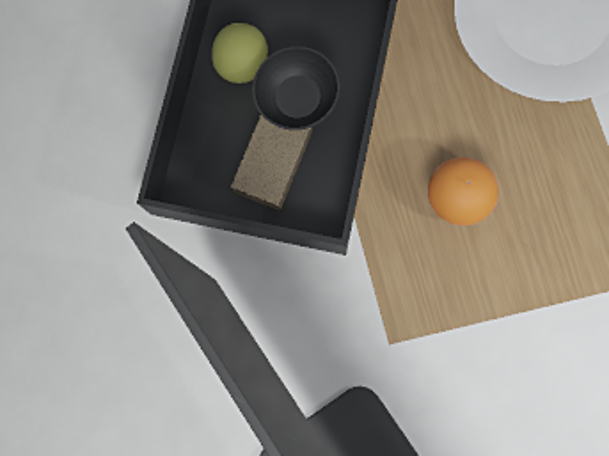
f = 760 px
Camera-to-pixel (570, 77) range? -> 39.1 inches
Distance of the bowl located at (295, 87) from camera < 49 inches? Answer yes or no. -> yes
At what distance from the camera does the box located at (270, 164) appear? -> 37.8 inches
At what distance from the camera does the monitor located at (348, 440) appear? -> 36.5 inches
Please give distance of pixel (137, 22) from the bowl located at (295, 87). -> 10.1 inches
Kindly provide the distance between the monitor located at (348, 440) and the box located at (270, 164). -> 13.6 inches
